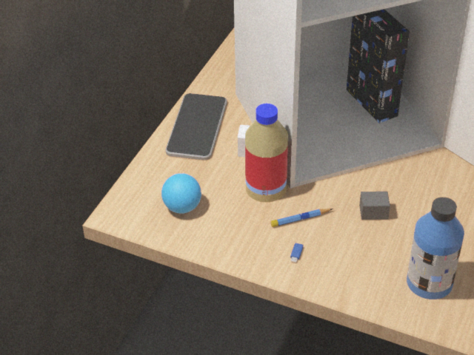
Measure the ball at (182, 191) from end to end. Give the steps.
Actual size ≈ 5.5 cm
Opposite edges: (167, 207), (195, 179)
Size in the image = √((195 − 167)² + (207 − 179)²) = 40 px
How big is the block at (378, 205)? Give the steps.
Actual size ≈ 4.2 cm
Opposite edges: (359, 205), (389, 205)
Size in the image = 389 − 359 = 30 px
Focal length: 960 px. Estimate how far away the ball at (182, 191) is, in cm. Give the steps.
Distance = focal length × actual size / size in the image = 960 × 5.5 / 40 = 132.0 cm
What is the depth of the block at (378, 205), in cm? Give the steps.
Distance = focal length × actual size / size in the image = 960 × 4.2 / 30 = 134.4 cm
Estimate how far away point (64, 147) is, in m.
1.725
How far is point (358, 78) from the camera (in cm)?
150.9
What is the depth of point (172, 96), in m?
2.121
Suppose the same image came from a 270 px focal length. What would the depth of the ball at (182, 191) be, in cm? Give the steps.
Distance = focal length × actual size / size in the image = 270 × 5.5 / 40 = 37.1 cm
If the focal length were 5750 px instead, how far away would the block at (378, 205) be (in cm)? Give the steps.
Distance = focal length × actual size / size in the image = 5750 × 4.2 / 30 = 805.0 cm
